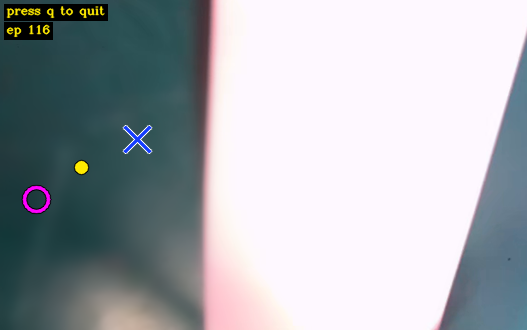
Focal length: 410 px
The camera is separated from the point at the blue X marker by 6.7 cm.
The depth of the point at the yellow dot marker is 6.3 cm.
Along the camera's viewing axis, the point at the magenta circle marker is 6.0 cm out.
